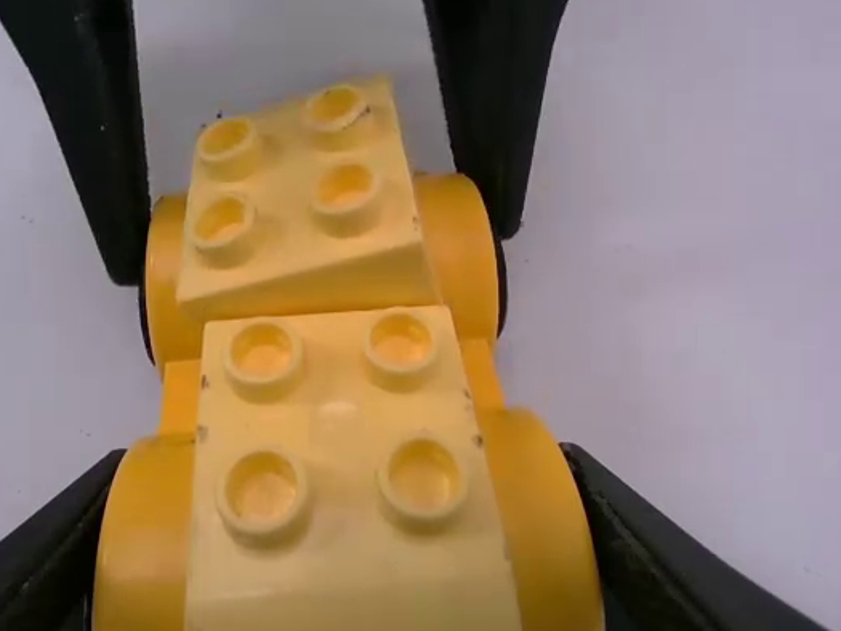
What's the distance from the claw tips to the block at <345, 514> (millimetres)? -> 28 millimetres
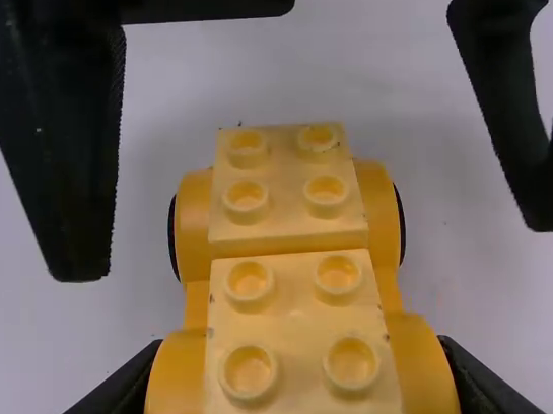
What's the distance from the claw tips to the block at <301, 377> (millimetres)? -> 33 millimetres
